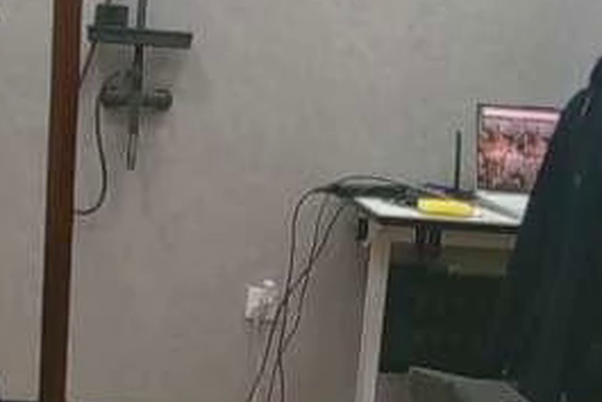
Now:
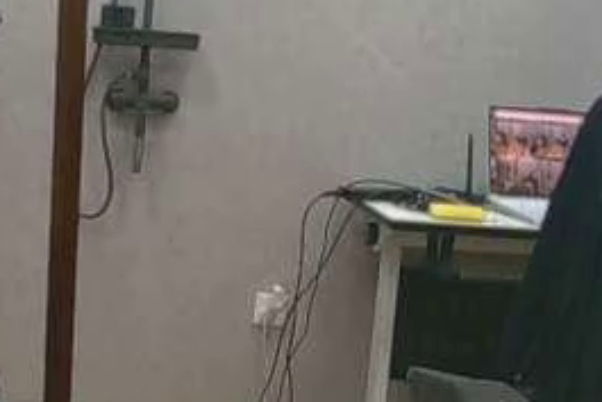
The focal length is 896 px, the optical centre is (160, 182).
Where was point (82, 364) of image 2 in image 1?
[78, 359]
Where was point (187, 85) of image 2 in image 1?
[180, 82]
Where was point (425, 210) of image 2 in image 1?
[414, 206]
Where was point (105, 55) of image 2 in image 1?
[99, 53]
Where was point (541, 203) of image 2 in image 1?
[524, 198]
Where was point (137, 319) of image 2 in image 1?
[131, 313]
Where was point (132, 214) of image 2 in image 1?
[126, 210]
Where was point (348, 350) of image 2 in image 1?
[339, 344]
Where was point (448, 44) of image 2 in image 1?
[437, 42]
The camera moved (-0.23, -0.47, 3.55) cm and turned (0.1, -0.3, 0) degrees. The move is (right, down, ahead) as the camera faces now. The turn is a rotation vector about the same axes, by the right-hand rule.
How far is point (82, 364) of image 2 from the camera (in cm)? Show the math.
In image 1: (78, 359)
Lens distortion: small
With the camera's turn undone = (78, 359) rotated by (-0.1, 0.3, 0) degrees = (83, 361)
Parallax in y = 361 − 364 = -3 px, too small to triangulate
Depth by eye ≈ 240.6 cm
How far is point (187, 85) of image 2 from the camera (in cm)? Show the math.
In image 1: (180, 82)
Lens distortion: small
With the camera's turn undone = (180, 82) rotated by (-0.1, 0.3, 0) degrees = (185, 84)
Parallax in x = 185 − 187 = -2 px, too small to triangulate
Depth by eye ≈ 233.7 cm
